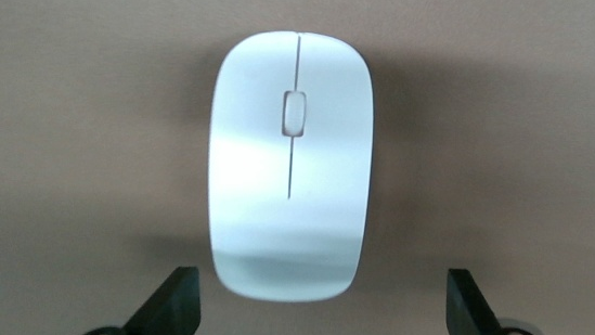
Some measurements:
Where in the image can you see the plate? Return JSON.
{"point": null}
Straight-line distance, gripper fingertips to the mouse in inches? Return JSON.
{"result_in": 1.9}
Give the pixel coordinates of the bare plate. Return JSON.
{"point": null}
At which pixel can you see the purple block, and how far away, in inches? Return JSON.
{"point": null, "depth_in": null}
